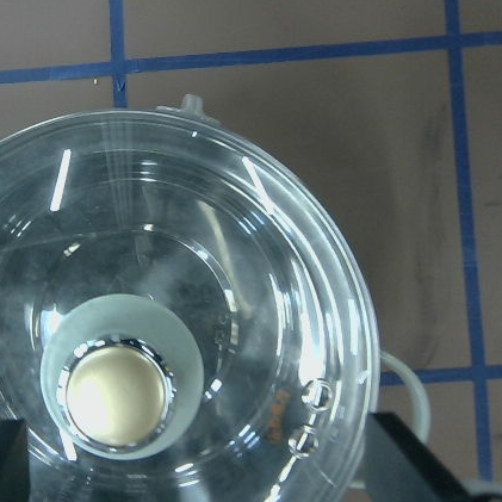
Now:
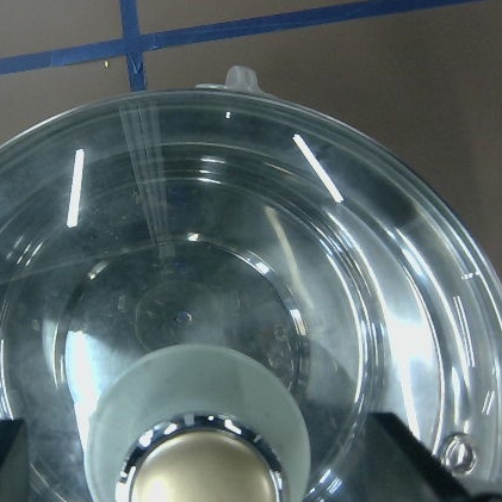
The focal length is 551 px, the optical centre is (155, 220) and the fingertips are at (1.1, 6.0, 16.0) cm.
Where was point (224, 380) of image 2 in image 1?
[145, 320]
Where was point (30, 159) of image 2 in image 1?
[20, 152]
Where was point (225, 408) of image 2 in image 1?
[144, 337]
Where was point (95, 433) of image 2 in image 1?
[50, 353]
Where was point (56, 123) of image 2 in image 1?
[44, 126]
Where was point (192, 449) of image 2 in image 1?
[114, 359]
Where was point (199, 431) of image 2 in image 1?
[122, 346]
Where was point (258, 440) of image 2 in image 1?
[163, 363]
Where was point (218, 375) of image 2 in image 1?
[141, 315]
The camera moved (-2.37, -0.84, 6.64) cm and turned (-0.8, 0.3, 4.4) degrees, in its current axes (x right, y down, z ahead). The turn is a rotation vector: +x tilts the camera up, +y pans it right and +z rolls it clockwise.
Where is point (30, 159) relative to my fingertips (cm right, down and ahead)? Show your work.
Match in image 1: (20, 152)
Lens distortion: small
Corrected for the turn = (20, 152) rotated by (0.8, -0.3, -4.4) degrees = (12, 155)
Disparity in x = 12 - 30 = -18 px
Pixels from centre = 12 - 155 = -143 px
Depth = (focal length × move right - pixels from centre × move ahead) / disparity = (551 × (-2.37) - (-143) × 6.64) / (-18) = (-1305.87 - (-949.52)) / (-18) = -356.35 / (-18) = 19.8 cm
Right of the camera = (x - centre x) × depth / focal length = (30 - 155) × 19.8 / 551 = -4.5 cm
Down from the camera = (y - centre y) × depth / focal length = (159 - 220) × 19.8 / 551 = -2.2 cm
Offset = (right, down, depth) - fingertips = (-4.5, -2.2, 19.8) - (1.1, 6.0, 16.0) = (-5.6, -8.2, 3.8) cm
If I closed now, would that point be between the fingertips? no
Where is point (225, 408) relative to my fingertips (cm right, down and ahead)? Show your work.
Match in image 1: (144, 337)
Lens distortion: small
Corrected for the turn = (144, 337) rotated by (0.8, -0.3, -4.4) degrees = (150, 330)
Disparity in y = 330 - 408 = -78 px
Pixels from centre = 330 - 220 = 110 px
Depth = (focal length × move down - pixels from centre × move ahead) / disparity = (551 × (-0.84) - 110 × 6.64) / (-78) = (-462.84 - 730.4) / (-78) = -1193.24 / (-78) = 15.3 cm
Right of the camera = (x - centre x) × depth / focal length = (225 - 155) × 15.3 / 551 = 1.9 cm
Down from the camera = (y - centre y) × depth / focal length = (408 - 220) × 15.3 / 551 = 5.2 cm
Offset = (right, down, depth) - fingertips = (1.9, 5.2, 15.3) - (1.1, 6.0, 16.0) = (0.8, -0.8, -0.7) cm
If I closed now, would that point be between the fingertips? yes
